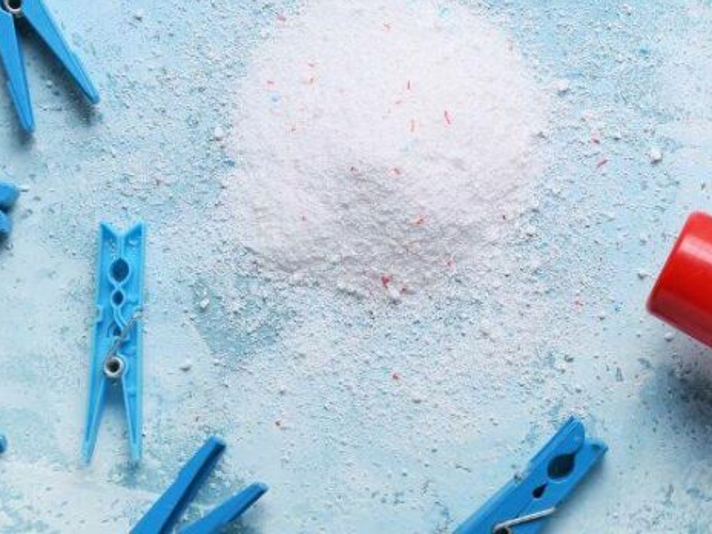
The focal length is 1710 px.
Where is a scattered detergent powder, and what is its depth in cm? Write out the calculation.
Pixel: (384, 137)
Edge pixels: (292, 281), (468, 8)
Size in the image = √((468 - 292)² + (281 - 8)²) = 325 px
Actual size ≈ 9.4 cm
Distance = focal length · actual size / size in the image = 1710 · 9.4 / 325 = 49.5 cm
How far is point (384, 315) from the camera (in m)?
0.500
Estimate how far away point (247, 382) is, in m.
0.502
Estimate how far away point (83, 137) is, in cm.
50.8
